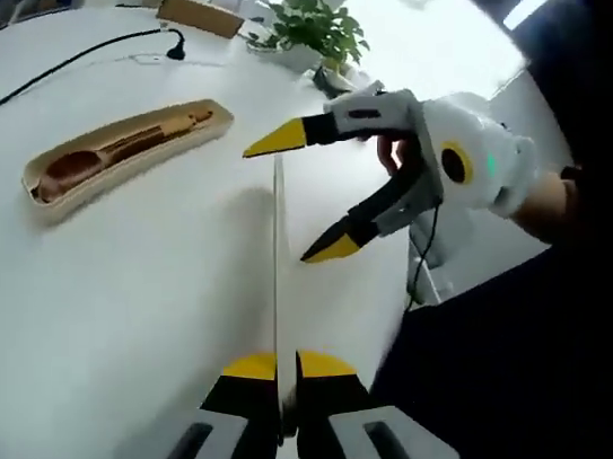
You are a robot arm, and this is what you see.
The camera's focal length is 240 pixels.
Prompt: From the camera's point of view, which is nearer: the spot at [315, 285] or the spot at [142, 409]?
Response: Closer: the spot at [142, 409]

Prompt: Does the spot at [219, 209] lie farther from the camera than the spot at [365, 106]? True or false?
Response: true

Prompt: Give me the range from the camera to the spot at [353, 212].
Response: Approximately 194 mm.

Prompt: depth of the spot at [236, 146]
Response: Looks like 273 mm.

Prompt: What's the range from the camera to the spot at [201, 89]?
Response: It's roughly 296 mm from the lens.

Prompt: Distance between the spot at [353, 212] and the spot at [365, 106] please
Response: They're about 86 mm apart.

